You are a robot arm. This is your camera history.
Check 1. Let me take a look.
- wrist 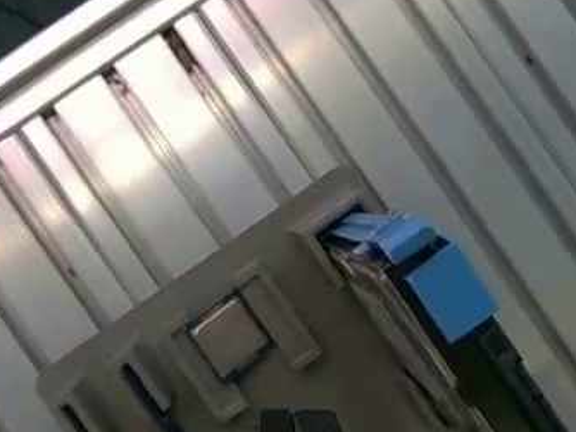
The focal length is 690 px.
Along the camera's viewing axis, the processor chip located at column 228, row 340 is 36.1 cm out.
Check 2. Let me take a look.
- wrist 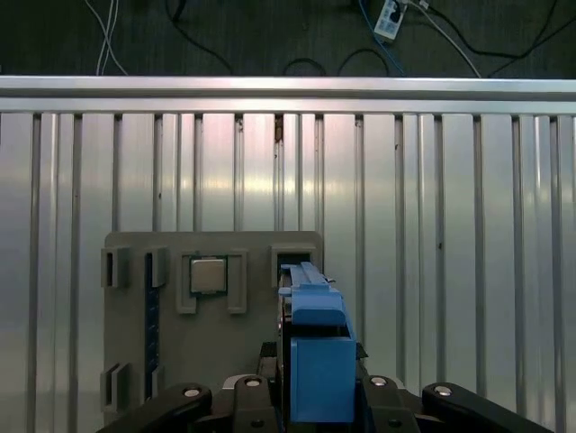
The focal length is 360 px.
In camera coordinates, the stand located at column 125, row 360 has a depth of 33.5 cm.
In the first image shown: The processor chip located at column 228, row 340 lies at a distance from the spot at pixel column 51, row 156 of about 13.9 cm.
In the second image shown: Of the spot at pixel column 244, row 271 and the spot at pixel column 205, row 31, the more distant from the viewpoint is the spot at pixel column 205, row 31.
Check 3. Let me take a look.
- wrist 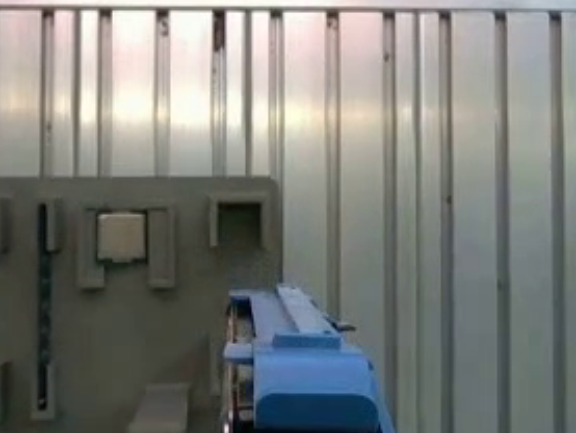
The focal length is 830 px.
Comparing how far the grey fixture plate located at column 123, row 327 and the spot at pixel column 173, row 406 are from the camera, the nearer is the spot at pixel column 173, row 406.
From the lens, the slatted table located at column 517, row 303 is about 59.2 cm away.
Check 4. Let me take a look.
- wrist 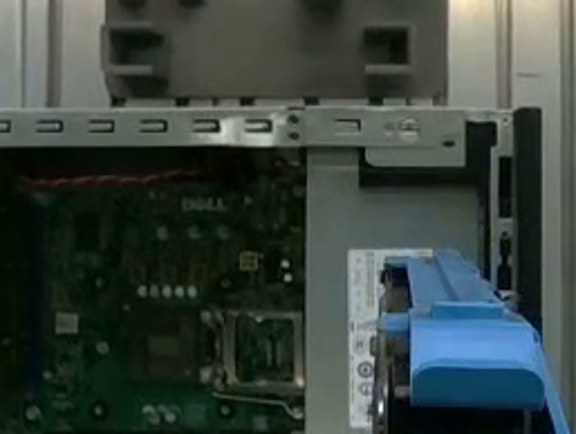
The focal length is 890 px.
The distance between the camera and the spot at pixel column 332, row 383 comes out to 39.6 cm.
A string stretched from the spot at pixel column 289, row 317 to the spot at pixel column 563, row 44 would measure 23.8 cm.
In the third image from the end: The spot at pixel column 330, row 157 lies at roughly 35.5 cm from the camera.
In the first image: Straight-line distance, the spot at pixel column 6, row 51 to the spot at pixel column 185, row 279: 96.8 cm.
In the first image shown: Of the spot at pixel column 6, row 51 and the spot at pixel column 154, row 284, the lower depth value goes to the spot at pixel column 154, row 284.
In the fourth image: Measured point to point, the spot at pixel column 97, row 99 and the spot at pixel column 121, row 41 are 5.4 cm apart.
